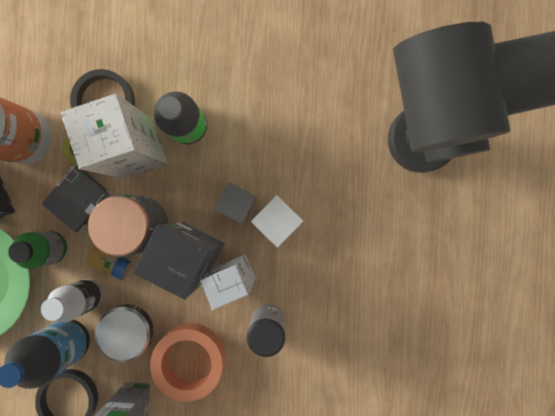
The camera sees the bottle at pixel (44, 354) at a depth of 30 inches.
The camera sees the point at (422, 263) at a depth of 36 inches.
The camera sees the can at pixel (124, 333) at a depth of 35 inches.
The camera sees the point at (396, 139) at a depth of 35 inches.
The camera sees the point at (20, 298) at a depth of 35 inches.
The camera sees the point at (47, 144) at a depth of 36 inches.
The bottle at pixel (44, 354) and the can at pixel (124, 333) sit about 5 inches from each other.
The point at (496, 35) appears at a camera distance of 36 inches.
